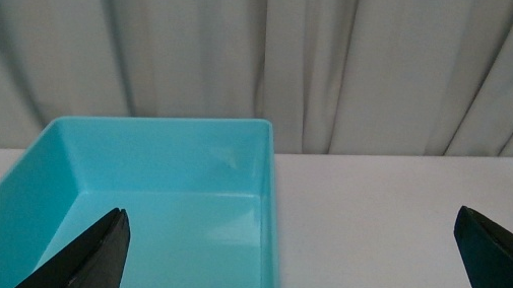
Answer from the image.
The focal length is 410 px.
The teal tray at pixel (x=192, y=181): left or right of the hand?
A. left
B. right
A. left
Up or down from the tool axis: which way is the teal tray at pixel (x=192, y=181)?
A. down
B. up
A. down
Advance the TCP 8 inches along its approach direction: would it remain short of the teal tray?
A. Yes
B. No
A. Yes
